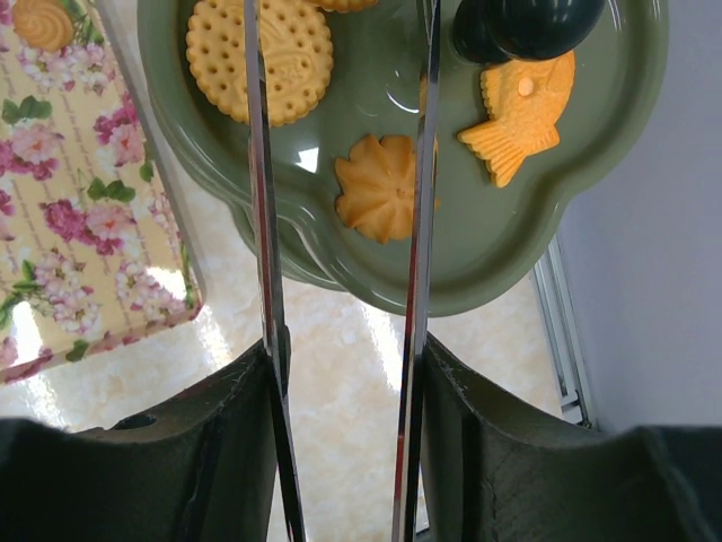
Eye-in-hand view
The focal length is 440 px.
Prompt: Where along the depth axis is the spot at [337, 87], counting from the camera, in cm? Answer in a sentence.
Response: I'd estimate 16.3 cm.

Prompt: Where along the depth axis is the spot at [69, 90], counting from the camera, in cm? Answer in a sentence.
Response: I'd estimate 35.8 cm.

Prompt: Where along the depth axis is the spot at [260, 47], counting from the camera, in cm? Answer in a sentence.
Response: I'd estimate 14.1 cm.

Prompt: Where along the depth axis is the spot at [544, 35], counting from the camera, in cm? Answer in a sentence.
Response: I'd estimate 10.7 cm.

